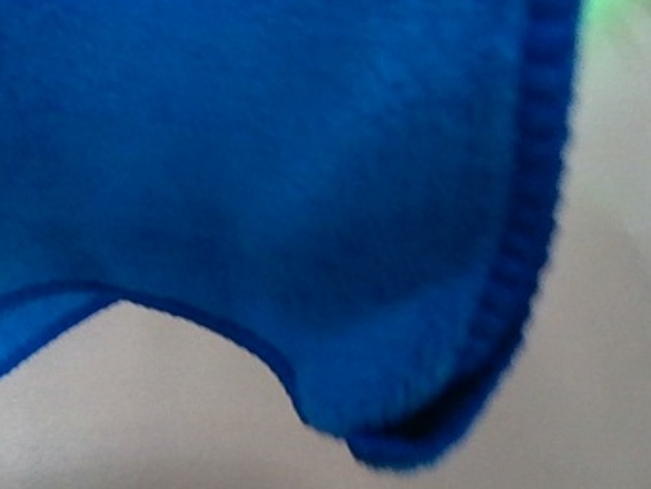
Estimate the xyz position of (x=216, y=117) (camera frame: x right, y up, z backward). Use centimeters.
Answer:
(-1.8, 2.1, -12.1)

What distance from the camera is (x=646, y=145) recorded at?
546 millimetres

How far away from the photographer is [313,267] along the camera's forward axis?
0.418 feet

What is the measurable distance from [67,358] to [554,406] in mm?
234

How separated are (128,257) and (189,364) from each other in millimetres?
194

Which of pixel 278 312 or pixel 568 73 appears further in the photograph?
pixel 278 312

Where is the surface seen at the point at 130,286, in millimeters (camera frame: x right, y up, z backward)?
(-40, -8, -147)

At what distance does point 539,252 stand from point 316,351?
4.5cm

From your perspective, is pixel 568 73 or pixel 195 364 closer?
pixel 568 73

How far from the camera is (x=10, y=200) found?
139 mm

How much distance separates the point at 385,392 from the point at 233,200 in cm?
4.2

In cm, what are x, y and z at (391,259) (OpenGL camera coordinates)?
(1.0, -0.3, -12.1)

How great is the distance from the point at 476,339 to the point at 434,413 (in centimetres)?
1.6

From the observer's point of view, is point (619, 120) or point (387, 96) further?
point (619, 120)

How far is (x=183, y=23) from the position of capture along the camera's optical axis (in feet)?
0.377

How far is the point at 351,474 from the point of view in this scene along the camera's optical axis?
1.028 ft

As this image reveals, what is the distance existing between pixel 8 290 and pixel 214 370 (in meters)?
0.182

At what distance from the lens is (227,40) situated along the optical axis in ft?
0.378

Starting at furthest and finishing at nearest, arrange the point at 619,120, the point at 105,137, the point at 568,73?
the point at 619,120 → the point at 105,137 → the point at 568,73

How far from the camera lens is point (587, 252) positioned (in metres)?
0.454

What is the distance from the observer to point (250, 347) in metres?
0.145

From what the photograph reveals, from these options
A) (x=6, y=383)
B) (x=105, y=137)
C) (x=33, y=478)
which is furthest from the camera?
(x=6, y=383)

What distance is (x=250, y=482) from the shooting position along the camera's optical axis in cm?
29.8
